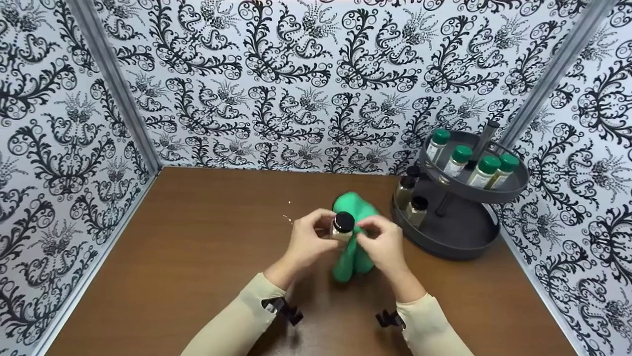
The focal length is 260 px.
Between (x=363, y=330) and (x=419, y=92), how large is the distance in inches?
24.76

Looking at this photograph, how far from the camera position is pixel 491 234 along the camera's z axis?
72.7cm

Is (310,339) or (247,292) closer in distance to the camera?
(247,292)

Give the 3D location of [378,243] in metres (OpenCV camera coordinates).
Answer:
(0.125, 0.132, 0.503)

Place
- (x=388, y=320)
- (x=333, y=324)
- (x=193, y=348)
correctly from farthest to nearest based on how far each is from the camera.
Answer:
1. (x=333, y=324)
2. (x=388, y=320)
3. (x=193, y=348)

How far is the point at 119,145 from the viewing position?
30.30 inches

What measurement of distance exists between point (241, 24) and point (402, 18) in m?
0.38

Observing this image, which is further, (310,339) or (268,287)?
(310,339)

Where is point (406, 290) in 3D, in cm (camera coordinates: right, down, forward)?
(17.4, 21.6, 48.7)

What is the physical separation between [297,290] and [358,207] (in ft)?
0.81

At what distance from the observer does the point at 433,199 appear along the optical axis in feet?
2.65

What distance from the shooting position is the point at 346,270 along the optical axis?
0.58m

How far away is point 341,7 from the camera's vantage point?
58.0cm

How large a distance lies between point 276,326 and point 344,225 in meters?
0.28

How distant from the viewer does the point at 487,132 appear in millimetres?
612

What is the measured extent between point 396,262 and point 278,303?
236 millimetres

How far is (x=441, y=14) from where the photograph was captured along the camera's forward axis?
1.958 feet

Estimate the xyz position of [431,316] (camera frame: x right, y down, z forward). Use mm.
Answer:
(207, 249, 456)

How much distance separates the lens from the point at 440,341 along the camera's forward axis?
453mm

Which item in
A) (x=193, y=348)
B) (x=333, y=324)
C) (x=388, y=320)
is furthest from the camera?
(x=333, y=324)

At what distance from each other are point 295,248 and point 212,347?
8.60 inches

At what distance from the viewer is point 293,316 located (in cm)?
49.1

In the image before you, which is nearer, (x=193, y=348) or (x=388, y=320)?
(x=193, y=348)
